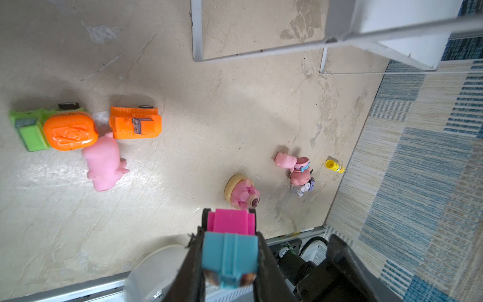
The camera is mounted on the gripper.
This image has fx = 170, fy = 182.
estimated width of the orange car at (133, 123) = 2.7 cm
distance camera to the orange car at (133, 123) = 15.5 cm
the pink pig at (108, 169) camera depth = 15.1 cm
